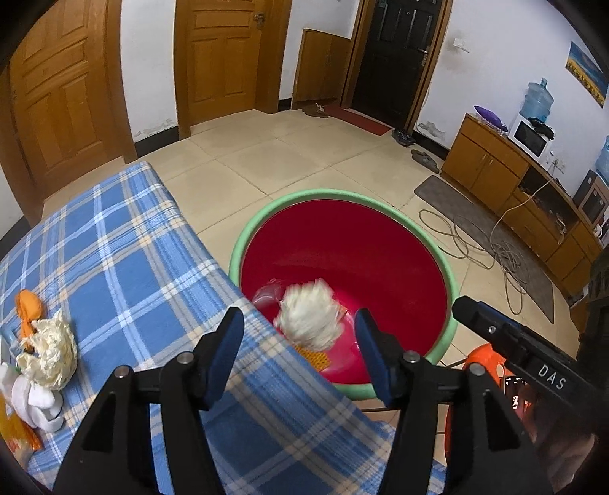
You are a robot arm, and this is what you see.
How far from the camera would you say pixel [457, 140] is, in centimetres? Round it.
It's about 130 cm away.
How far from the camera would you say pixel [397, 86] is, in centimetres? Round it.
It's about 185 cm away.
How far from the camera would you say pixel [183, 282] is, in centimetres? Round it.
It's about 18 cm away.
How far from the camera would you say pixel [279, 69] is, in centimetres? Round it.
It's about 160 cm away.
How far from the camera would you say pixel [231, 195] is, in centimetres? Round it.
It's about 110 cm away.
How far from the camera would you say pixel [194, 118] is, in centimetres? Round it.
It's about 158 cm away.
